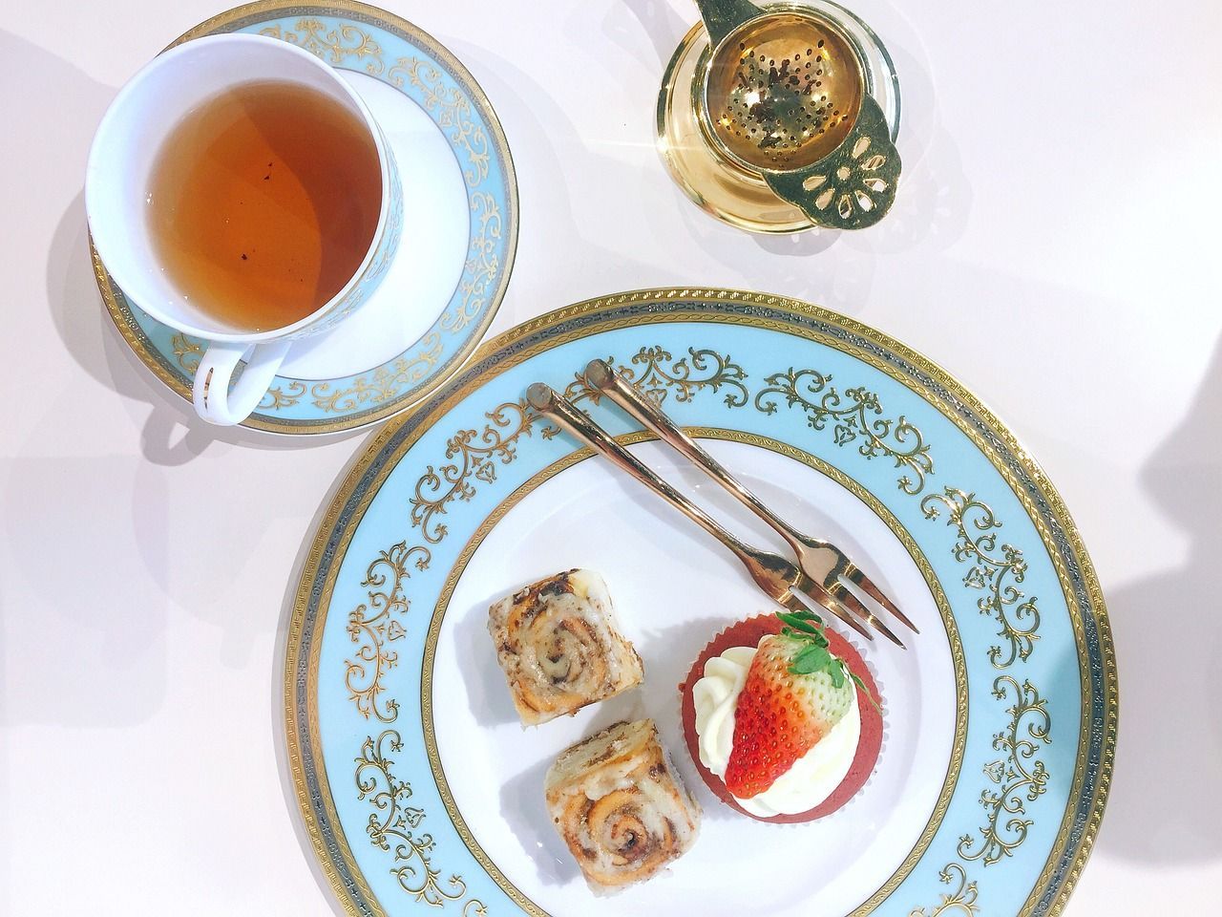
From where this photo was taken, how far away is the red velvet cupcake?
335 mm.
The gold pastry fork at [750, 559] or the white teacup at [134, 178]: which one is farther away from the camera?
The gold pastry fork.
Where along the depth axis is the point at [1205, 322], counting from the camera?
360 mm.
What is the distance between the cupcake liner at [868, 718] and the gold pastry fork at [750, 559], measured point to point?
62 mm.
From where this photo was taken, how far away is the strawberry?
331 mm.
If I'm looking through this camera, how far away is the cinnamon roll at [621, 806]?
352 mm.
